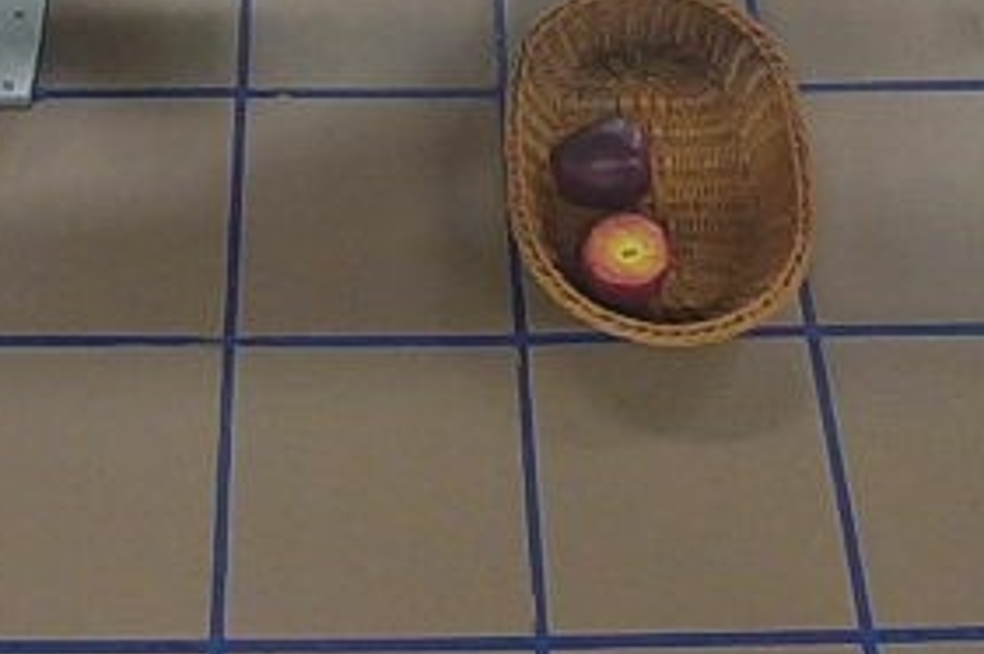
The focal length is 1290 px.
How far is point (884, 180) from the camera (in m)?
1.130
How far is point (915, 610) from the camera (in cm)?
95.3
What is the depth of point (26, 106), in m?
1.178
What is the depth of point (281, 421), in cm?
102.9
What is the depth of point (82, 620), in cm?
95.5
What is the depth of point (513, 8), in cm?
122.7
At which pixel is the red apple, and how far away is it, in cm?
(628, 257), 100.9 cm
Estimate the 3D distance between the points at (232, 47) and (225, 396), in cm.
34.0
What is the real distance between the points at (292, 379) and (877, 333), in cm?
48.0
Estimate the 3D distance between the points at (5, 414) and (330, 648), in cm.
31.7
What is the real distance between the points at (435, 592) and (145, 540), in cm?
22.3
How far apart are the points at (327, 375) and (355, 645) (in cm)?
20.9
